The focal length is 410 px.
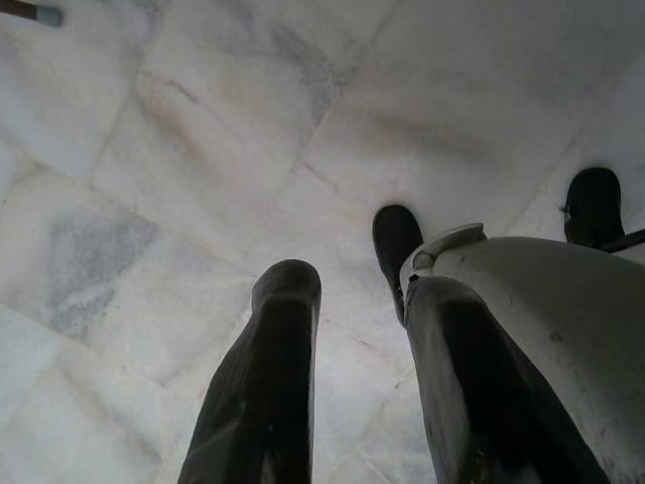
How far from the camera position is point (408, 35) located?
565 mm

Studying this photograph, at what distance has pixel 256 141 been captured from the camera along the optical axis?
1.994 feet

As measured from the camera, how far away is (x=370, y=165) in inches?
23.61

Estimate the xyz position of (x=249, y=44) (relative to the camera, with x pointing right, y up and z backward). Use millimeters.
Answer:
(-110, 281, -586)

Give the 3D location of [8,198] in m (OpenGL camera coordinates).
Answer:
(-0.508, 0.069, -0.653)

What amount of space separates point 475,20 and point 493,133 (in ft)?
0.502

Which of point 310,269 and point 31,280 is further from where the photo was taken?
point 31,280

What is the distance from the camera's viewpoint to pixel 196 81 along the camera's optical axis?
60.0cm

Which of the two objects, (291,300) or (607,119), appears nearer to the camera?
(291,300)

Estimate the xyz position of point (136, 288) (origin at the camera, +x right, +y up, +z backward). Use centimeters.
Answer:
(-30.7, -7.7, -66.2)

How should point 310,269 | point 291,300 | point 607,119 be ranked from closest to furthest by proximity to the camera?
1. point 291,300
2. point 310,269
3. point 607,119

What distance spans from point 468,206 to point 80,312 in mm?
642

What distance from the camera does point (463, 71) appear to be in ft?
1.858

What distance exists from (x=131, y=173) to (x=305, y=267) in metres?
0.621

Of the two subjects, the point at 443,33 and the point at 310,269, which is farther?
the point at 443,33

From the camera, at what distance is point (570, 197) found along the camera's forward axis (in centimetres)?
57.5

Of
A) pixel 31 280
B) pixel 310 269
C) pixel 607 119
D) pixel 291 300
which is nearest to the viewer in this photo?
pixel 291 300

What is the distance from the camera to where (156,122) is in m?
0.615

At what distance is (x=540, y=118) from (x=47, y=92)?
72.4 centimetres

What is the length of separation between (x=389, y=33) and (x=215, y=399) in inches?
23.68

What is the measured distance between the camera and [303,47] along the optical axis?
1.904ft

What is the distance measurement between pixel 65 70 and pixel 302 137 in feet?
1.223

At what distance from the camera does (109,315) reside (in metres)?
0.674
